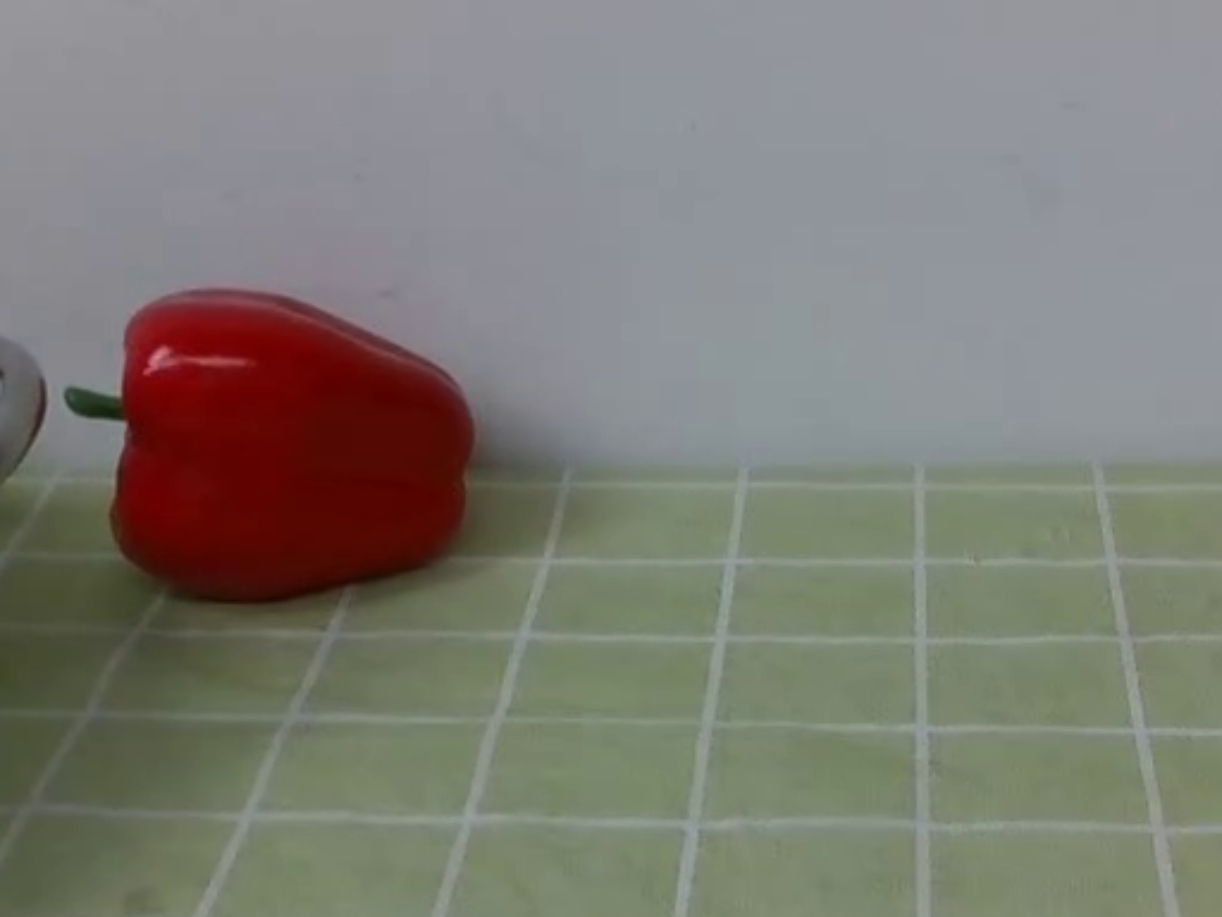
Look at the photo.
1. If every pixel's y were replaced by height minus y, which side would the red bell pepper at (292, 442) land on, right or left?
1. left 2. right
1
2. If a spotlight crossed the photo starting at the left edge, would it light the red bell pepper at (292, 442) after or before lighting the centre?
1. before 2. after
1
